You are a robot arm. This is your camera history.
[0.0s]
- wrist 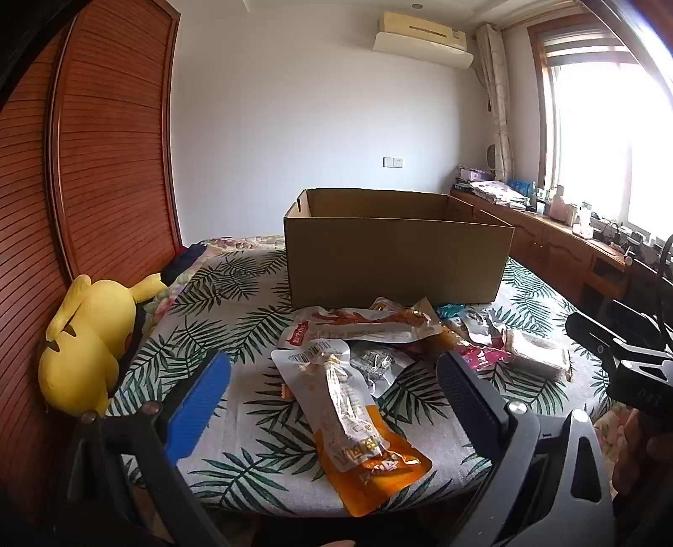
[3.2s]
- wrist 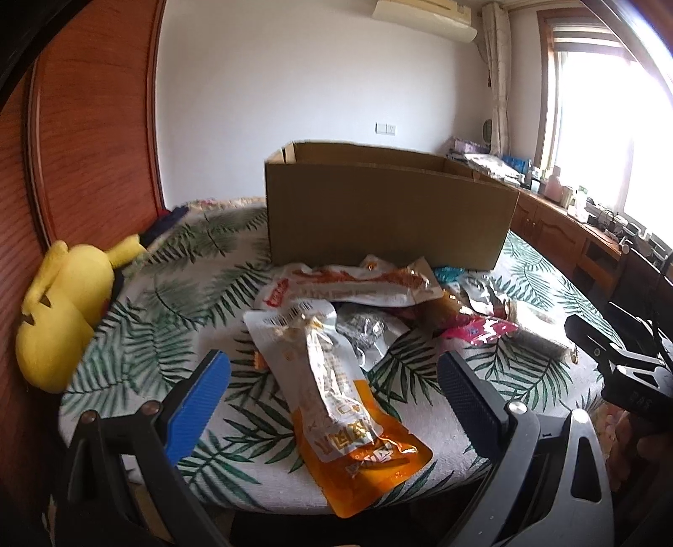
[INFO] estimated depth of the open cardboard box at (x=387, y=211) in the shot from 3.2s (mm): 261
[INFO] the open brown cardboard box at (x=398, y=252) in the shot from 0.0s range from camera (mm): 297
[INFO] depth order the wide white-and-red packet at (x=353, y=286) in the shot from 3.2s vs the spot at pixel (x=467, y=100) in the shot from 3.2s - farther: spot at pixel (x=467, y=100) in the shot from 3.2s
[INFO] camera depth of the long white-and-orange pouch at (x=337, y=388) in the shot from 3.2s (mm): 153
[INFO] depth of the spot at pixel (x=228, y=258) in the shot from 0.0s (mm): 492
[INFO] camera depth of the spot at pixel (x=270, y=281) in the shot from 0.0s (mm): 402
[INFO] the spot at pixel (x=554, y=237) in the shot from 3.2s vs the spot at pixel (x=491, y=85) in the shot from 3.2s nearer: spot at pixel (x=554, y=237) in the shot from 3.2s
